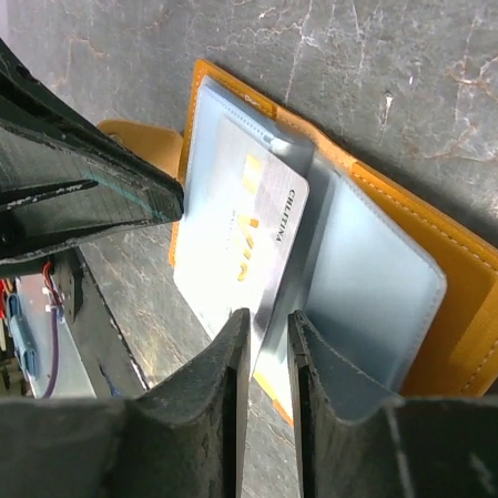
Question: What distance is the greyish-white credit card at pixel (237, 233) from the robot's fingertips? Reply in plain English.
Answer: Straight-line range from the fingertips to the greyish-white credit card at pixel (237, 233): 3.2 centimeters.

